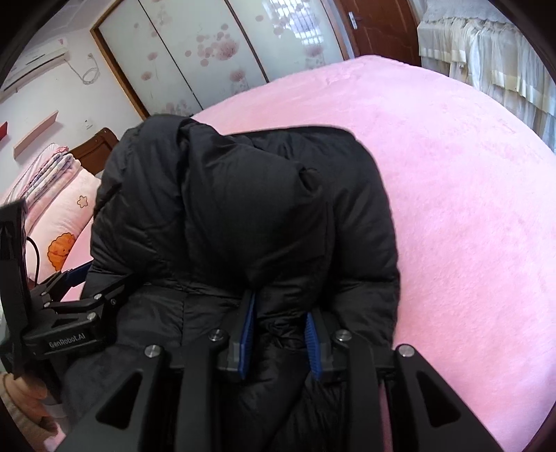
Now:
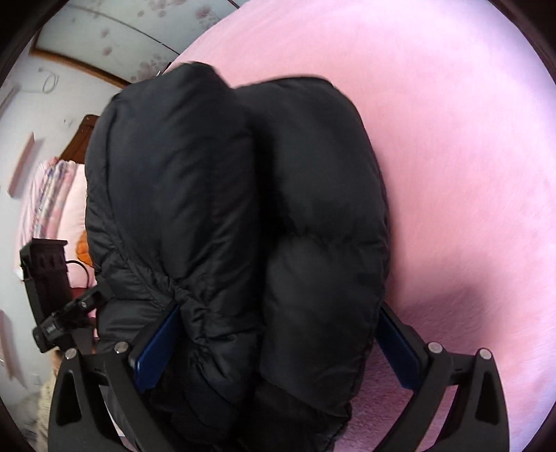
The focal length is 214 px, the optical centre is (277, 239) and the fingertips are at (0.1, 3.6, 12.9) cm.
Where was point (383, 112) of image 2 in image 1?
[392, 178]
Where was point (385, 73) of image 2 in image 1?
[397, 152]
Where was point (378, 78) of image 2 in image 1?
[389, 154]
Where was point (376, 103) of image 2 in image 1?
[387, 172]
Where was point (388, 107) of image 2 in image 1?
[396, 174]
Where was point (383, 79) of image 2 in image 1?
[393, 155]
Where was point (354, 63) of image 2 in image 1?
[371, 142]
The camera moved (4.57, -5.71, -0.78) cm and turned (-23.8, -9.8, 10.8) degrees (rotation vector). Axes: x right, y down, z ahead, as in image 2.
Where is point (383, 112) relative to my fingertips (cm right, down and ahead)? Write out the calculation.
In image 1: (392, 178)
Lens distortion: large, but it mostly cancels out here
Without the rotation = (392, 178) rotated by (23.8, 9.8, -10.8) degrees = (460, 4)
Parallax in y = 4 - 112 = -108 px
Pixels from centre = 4 - 239 = -235 px
Depth = (focal length × move down - pixels from centre × move ahead) / parallax = (214 × (-5.71) - (-235) × (-0.78)) / (-108) = (-1221.94 - 183.3) / (-108) = -1405.24 / (-108) = 13.0 cm
Right of the camera ≈ 8.2 cm
Down from the camera ≈ -10.0 cm
Offset = (right, down, depth) - fingertips = (8.2, -10.0, 13.0) - (0.1, 3.6, 12.9) = (8.1, -13.6, 0.1) cm
If I closed now, would that point be between the fingertips? no
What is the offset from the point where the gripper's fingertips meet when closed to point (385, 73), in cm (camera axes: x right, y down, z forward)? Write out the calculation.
In image 1: (397, 152)
Lens distortion: too large to triangulate
Estimated depth ≈ 13.7 cm
Right of the camera ≈ 10.3 cm
Down from the camera ≈ -15.8 cm
Offset = (right, down, depth) - fingertips = (10.3, -15.8, 13.7) - (0.1, 3.6, 12.9) = (10.2, -19.4, 0.8) cm
If I closed now, would that point be between the fingertips? no
